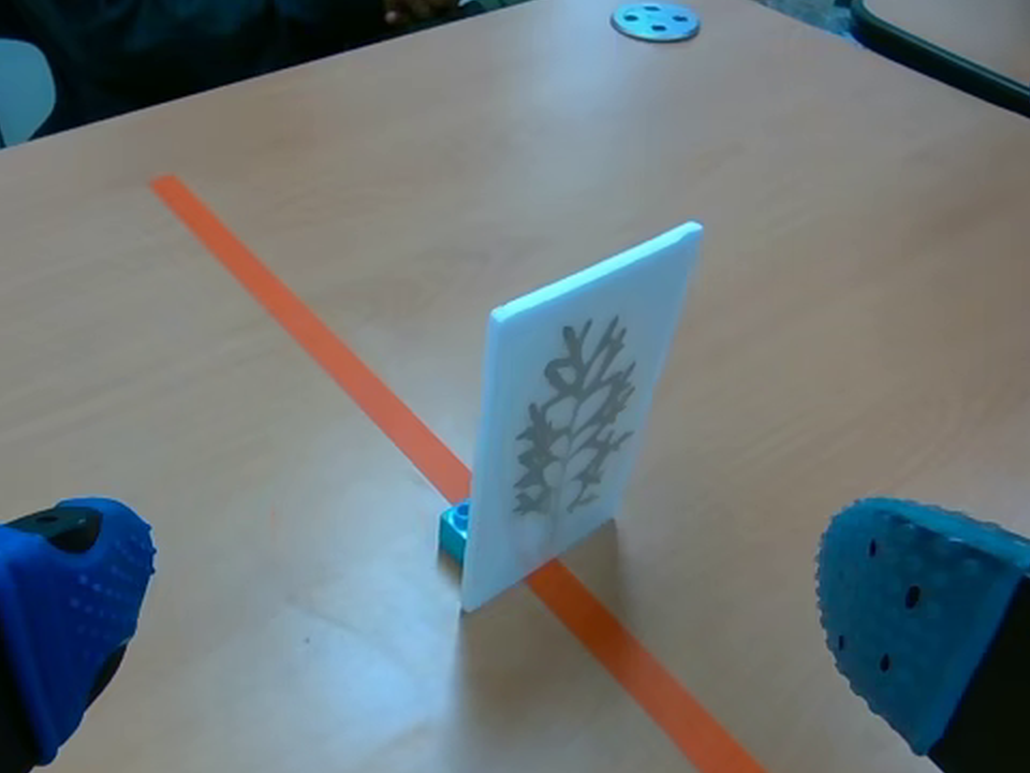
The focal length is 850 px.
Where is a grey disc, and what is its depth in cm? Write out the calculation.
Pixel: (649, 20)
Edge pixels: (612, 22), (698, 22)
Apparent size = 698 - 612 = 86 px
Real size ≈ 7.3 cm
Distance = focal length * real size / apparent size = 850 * 7.3 / 86 = 72.2 cm
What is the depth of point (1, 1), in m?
0.864
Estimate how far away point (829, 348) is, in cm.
45.1
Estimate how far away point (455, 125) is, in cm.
57.9
